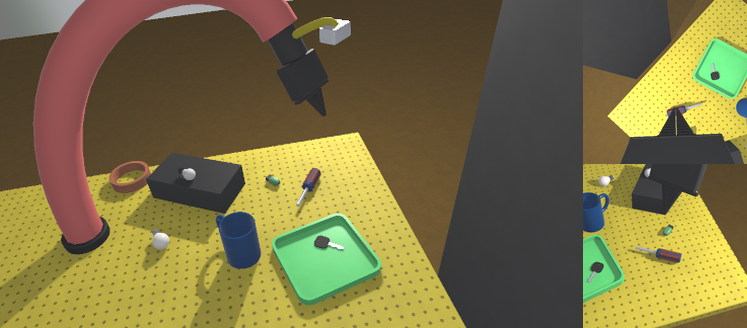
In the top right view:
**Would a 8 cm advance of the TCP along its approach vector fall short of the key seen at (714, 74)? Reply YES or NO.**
YES

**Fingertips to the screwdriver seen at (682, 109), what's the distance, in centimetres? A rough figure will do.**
I estimate 17 cm.

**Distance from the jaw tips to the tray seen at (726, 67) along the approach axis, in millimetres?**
The tray seen at (726, 67): 211 mm.

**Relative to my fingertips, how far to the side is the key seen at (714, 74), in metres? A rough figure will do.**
It comes to 0.13 m to the right.

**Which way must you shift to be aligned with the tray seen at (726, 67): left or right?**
Confirmed: right.

